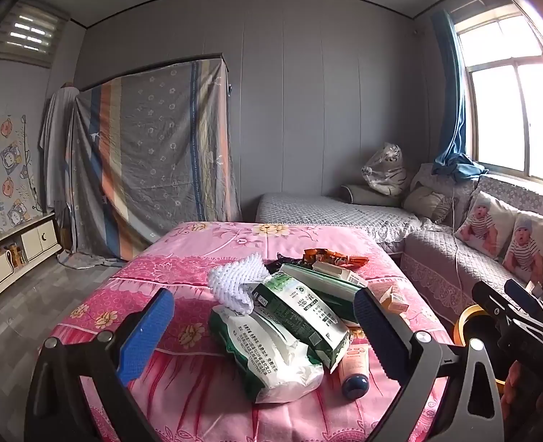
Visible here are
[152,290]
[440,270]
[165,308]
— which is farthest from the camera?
[440,270]

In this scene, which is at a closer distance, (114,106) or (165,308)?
(165,308)

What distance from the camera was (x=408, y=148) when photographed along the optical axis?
2058 mm

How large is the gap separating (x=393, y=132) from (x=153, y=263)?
2.461m

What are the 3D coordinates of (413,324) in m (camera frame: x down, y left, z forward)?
(0.174, -0.243, 0.292)

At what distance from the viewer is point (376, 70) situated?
70.99 inches

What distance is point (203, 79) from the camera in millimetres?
1332

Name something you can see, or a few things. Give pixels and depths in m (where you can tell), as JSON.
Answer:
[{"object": "green-and-white carton", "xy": [301, 313], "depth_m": 0.259}, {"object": "pink floral cloth", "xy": [193, 407], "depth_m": 0.173}, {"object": "white tissue pack", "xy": [276, 356], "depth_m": 0.195}, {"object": "cloth-draped wardrobe", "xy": [149, 161], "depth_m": 1.473}, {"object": "blue cap", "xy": [355, 387], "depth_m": 0.184}, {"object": "low white cabinet", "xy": [16, 259]}]

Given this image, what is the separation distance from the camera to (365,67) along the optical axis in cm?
179.5

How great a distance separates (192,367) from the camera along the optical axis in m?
0.234

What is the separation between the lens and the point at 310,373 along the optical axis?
0.193 meters

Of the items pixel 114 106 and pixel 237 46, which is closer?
pixel 114 106

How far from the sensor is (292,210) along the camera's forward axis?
1.543m

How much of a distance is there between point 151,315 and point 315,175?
2147 mm

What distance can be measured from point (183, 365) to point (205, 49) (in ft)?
8.060

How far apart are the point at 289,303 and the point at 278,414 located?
14.2cm

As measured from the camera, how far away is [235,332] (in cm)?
23.0

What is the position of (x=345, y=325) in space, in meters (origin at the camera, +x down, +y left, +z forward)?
(0.144, -0.103, 0.272)
